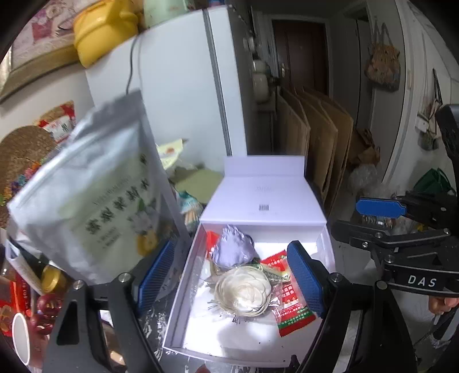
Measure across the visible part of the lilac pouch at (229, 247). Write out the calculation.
Actual size ≈ 6.4 cm
Opposite edges: (211, 254), (252, 239)
Size in pixels = √((252 − 211)² + (254 − 239)²) = 44 px
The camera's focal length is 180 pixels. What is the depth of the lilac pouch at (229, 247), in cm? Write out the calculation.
Distance = focal length × actual size ÷ size in pixels = 180 × 6.4 ÷ 44 = 26.2 cm
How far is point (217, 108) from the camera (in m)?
0.392
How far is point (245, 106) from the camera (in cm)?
41.6
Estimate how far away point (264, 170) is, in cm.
46.6
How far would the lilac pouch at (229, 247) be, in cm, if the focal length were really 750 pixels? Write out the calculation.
Distance = focal length × actual size ÷ size in pixels = 750 × 6.4 ÷ 44 = 109.1 cm
